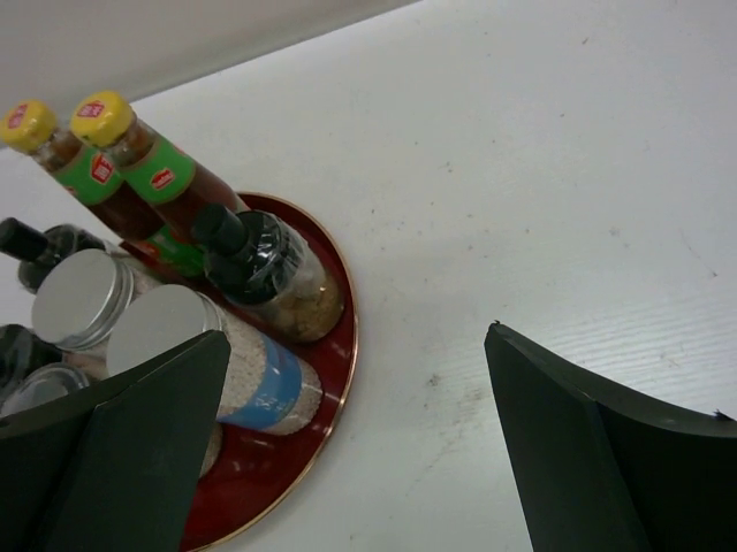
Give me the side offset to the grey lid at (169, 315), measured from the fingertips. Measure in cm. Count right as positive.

-9.3

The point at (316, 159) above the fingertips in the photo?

yes

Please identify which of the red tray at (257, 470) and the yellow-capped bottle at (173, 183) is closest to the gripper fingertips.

yellow-capped bottle

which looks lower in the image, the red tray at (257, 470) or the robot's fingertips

the red tray at (257, 470)

